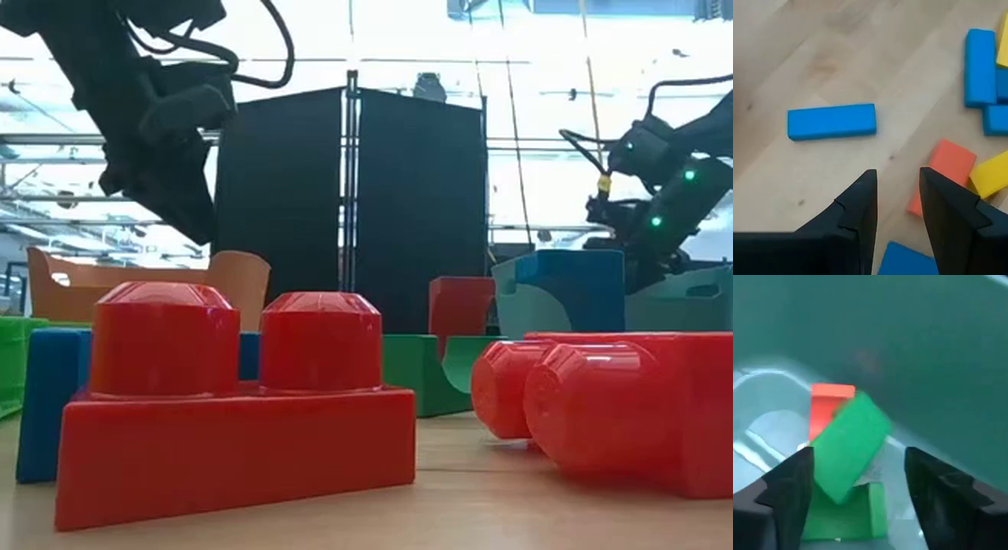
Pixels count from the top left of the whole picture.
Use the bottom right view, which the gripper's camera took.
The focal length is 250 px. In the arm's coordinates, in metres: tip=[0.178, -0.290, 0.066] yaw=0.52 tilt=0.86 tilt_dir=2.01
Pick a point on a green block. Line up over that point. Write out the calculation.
Green block: at (850, 447)
Going straight down, the gripper lands at: (854, 466)
Error right in the image ≈ -0.002 m
Error up in the image ≈ 0.010 m
Image right, in the arm's axes = (cos(yaw), sin(yaw)) = (cos(0.52), sin(0.52)) = (0.868, 0.497)
Image up, in the arm's axes = (-sin(yaw), cos(yaw)) = (-0.497, 0.868)
Move = error right × image right + error up × image up = -0.002 × (0.868, 0.497) + 0.010 × (-0.497, 0.868) = (-0.007, 0.008) m
New position = tip + move = (0.178, -0.290) + (-0.007, 0.008) = (0.171, -0.282) m
Length of the move = √((-0.007)² + 0.008²) = 0.011 m
Lined up before moving (within 0.02 m)? 0.011 < 0.02, so yes
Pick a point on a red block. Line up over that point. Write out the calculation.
Red block: at (831, 409)
Going straight down, the gripper lands at: (854, 466)
Error right in the image ≈ -0.011 m
Error up in the image ≈ 0.039 m
Image right, in the arm's axes = (cos(yaw), sin(yaw)) = (cos(0.52), sin(0.52)) = (0.868, 0.497)
Image up, in the arm's axes = (-sin(yaw), cos(yaw)) = (-0.497, 0.868)
Move = error right × image right + error up × image up = -0.011 × (0.868, 0.497) + 0.039 × (-0.497, 0.868) = (-0.029, 0.028) m
New position = tip + move = (0.178, -0.290) + (-0.029, 0.028) = (0.149, -0.262) m
Length of the move = √((-0.029)² + 0.028²) = 0.040 m
Lined up before moving (within 0.02 m)? 0.040 ≥ 0.02, so no
